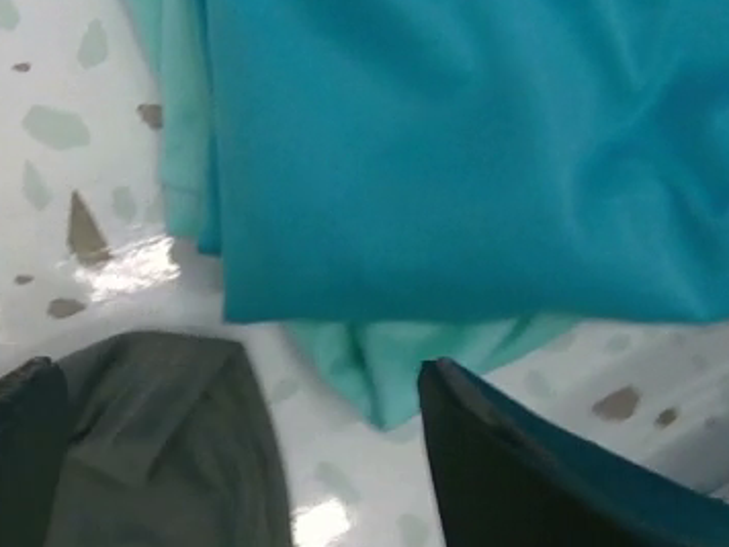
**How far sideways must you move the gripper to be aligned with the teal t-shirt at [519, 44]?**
Right 2.9 inches

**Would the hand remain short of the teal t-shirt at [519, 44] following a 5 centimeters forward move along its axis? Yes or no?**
Yes

